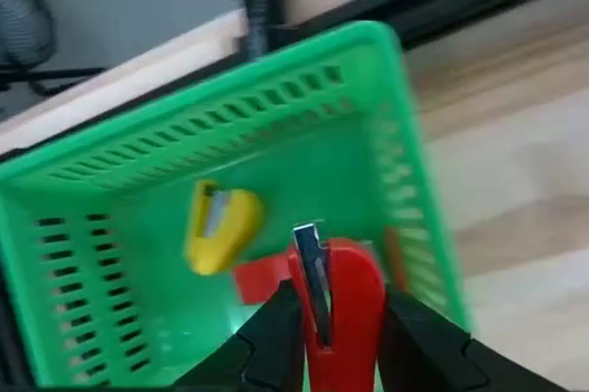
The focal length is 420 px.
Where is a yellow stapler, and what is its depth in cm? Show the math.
Location: (223, 229)
Opposite edges: (213, 274), (232, 190)
Span in pixels = √((232 − 213)² + (274 − 190)²) = 86 px
Physical span ≈ 3.5 cm
Depth = focal length × physical span ÷ span in pixels = 420 × 3.5 ÷ 86 = 17.1 cm
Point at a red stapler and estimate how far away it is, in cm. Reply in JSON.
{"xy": [340, 313], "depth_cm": 9.5}
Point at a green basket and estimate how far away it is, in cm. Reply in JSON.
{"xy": [91, 207], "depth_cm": 18.7}
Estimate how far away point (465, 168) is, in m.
0.17
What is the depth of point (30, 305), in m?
0.15
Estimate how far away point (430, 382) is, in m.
0.07
